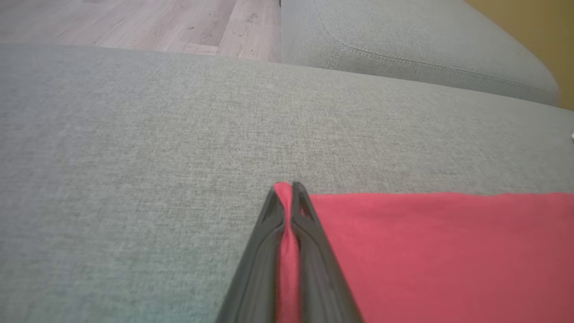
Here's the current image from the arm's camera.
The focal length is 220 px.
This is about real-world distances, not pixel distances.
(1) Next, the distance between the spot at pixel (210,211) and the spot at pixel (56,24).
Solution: 1361 millimeters
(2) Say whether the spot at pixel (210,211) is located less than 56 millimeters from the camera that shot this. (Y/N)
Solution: N
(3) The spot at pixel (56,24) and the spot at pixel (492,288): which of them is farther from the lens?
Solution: the spot at pixel (56,24)
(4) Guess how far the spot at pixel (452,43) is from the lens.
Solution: 372 millimeters
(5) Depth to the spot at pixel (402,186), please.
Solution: 116 millimeters
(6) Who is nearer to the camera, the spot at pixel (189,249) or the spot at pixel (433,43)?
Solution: the spot at pixel (189,249)
